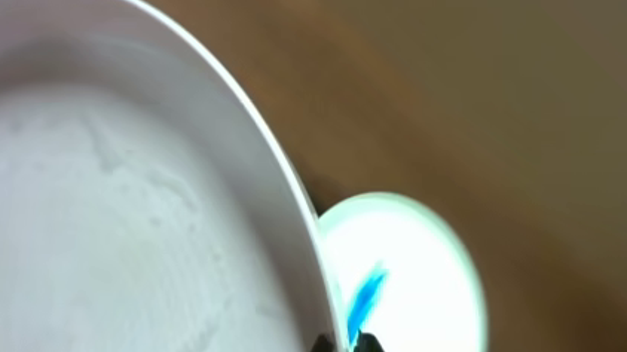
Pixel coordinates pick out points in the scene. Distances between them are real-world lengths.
Query: what is distance between pixel column 153, row 227 and pixel column 541, row 167
Roughly is fine.
Result: ~50 centimetres
Query: Can you measure pixel column 277, row 70 to pixel column 491, row 259? Roughly is fine.
Result: ~29 centimetres
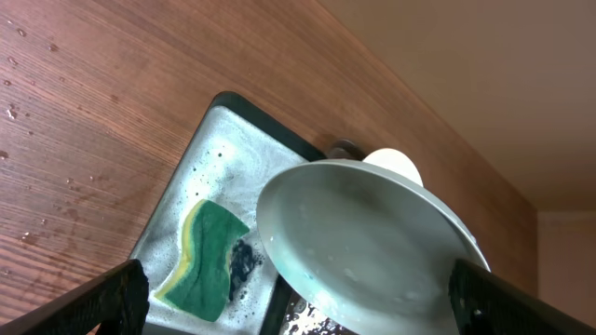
Query: what is distance between pixel column 509, row 39 and pixel column 250, row 247
Roughly is fine.
Result: ~53 centimetres
Query: Can you measure pixel column 357, row 75 to pixel column 568, row 206? Roughly is fine.
Result: ~80 centimetres
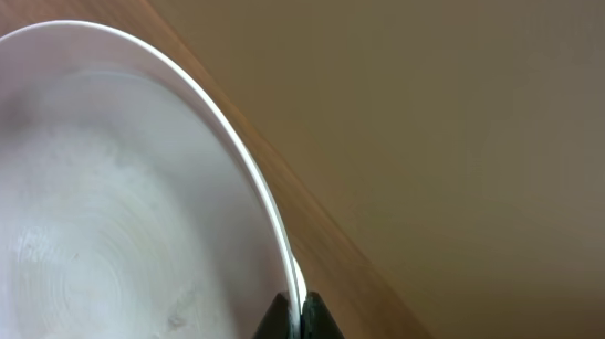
Query: what is distance between pixel column 50, row 1 and pixel column 334, row 109
Roughly is fine.
Result: ~35 centimetres
Query: Can you measure pixel column 323, row 205 to pixel column 358, row 192? Roughly is fine.
Result: ~7 centimetres
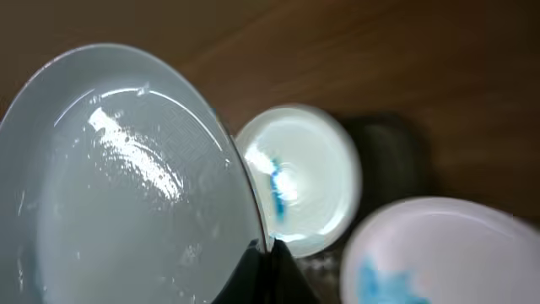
Query: what is distance between pixel column 433, row 143 and pixel column 187, row 113
Roughly is fine.
Result: ~27 centimetres
Query: Can you measure pixel column 83, row 194 to pixel column 438, row 153? Roughly is fine.
Result: ~30 centimetres
